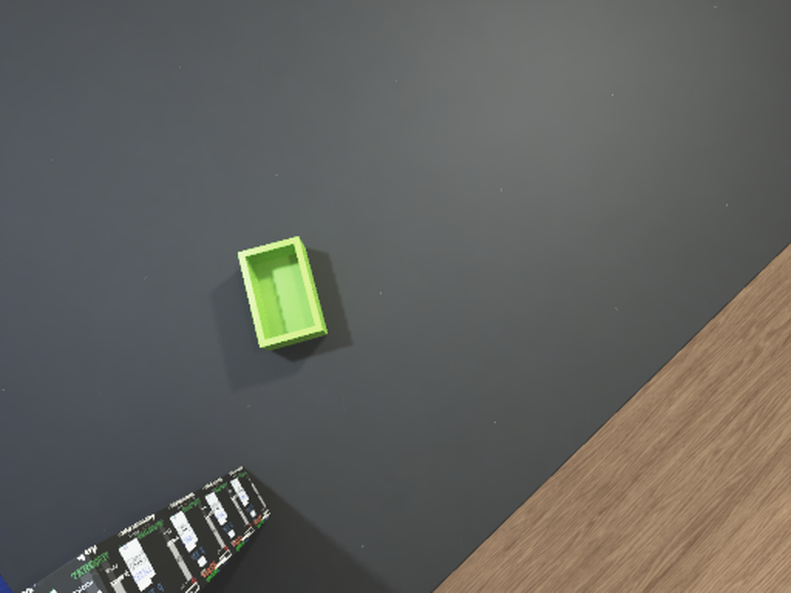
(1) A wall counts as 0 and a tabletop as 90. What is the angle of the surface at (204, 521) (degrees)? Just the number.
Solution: 0
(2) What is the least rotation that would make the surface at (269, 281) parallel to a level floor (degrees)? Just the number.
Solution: 0
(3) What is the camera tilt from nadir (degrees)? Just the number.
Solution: 10
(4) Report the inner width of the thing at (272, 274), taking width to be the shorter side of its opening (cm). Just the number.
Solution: 4.7
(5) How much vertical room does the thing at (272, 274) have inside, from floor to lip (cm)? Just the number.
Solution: 3.1
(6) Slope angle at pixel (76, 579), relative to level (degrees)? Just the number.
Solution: 0
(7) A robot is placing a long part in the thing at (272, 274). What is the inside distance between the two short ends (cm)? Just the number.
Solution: 8.1
